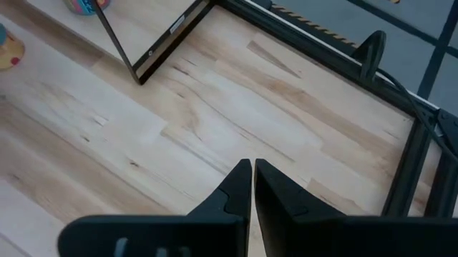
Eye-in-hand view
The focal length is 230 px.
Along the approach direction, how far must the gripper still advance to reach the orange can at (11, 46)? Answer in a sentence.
Depth-wise, along the approach, the orange can at (11, 46) lies in front of the fingers by 25.5 cm.
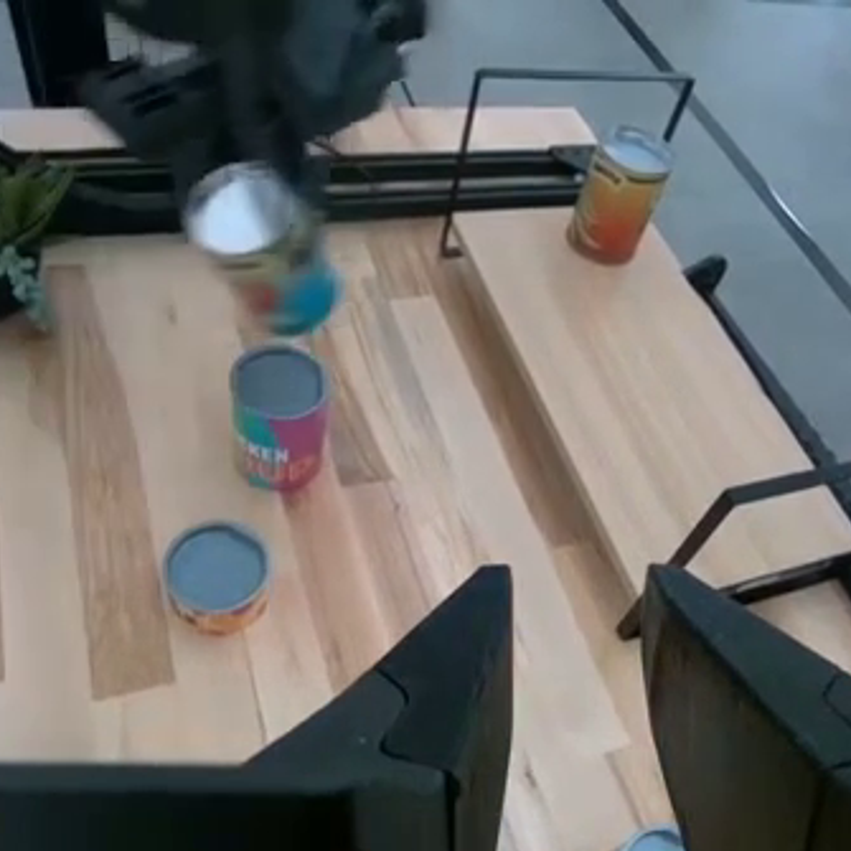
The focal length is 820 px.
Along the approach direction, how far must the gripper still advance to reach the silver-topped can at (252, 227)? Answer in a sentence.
Depth-wise, along the approach, the silver-topped can at (252, 227) lies in front of the fingers by 39.1 cm.
